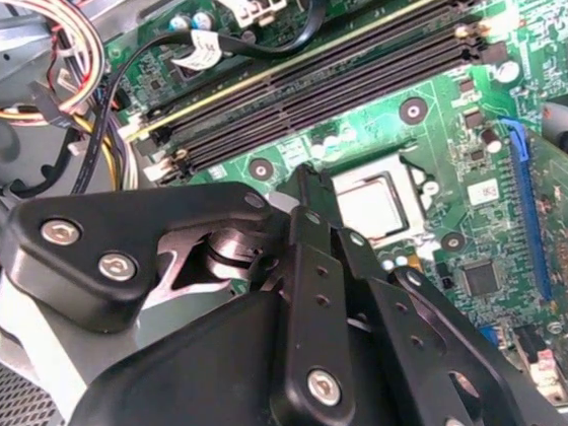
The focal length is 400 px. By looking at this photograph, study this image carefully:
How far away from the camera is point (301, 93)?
176mm

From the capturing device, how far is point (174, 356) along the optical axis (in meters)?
0.06

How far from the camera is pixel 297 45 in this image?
136mm

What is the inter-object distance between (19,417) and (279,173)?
146mm

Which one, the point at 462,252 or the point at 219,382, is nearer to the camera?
the point at 219,382

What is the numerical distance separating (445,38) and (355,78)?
38 mm

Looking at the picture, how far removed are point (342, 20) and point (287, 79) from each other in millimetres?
32

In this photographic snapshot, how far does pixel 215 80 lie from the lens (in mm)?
176

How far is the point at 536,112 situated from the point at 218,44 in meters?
0.14

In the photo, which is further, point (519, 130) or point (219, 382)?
point (519, 130)

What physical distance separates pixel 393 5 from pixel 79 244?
0.419 ft

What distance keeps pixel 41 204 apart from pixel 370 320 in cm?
7.3

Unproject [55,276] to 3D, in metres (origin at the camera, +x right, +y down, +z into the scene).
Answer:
(-0.039, 0.011, 0.067)

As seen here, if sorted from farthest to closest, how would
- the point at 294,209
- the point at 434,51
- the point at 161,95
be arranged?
the point at 161,95
the point at 434,51
the point at 294,209

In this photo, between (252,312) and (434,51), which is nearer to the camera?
(252,312)

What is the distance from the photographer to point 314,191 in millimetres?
147

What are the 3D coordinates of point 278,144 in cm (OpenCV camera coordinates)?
(-0.3, -3.3, 19.5)

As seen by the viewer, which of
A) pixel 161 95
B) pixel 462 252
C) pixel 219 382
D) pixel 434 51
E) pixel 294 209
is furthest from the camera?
pixel 462 252

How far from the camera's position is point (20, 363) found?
0.08 metres

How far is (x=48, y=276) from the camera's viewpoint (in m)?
0.07

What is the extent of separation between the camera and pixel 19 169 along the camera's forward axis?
0.23 meters

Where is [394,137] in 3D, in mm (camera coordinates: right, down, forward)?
(51, -35, 188)

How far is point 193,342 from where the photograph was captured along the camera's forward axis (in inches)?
2.68
